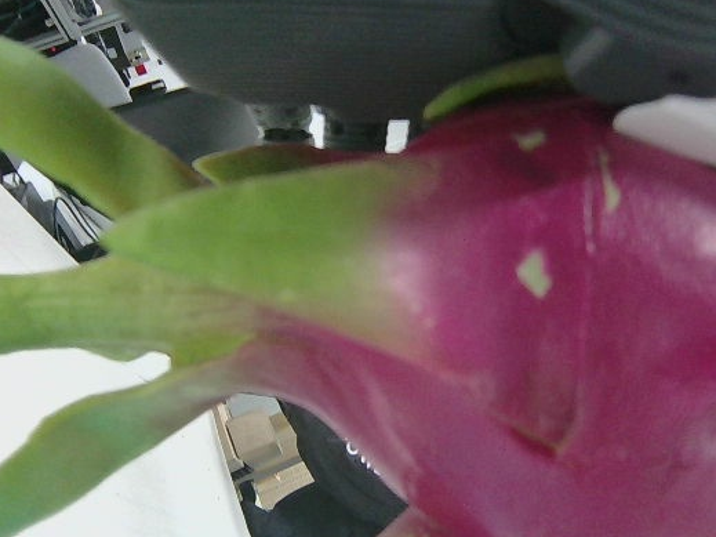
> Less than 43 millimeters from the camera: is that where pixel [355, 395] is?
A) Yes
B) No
B
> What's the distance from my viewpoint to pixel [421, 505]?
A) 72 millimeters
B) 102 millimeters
B
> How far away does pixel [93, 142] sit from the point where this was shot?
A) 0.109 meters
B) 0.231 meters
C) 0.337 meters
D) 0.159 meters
A
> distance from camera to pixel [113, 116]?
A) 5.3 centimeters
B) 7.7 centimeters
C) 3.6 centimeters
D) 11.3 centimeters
D
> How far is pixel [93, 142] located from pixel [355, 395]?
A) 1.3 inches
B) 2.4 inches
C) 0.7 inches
B
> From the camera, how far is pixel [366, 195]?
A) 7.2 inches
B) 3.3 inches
B
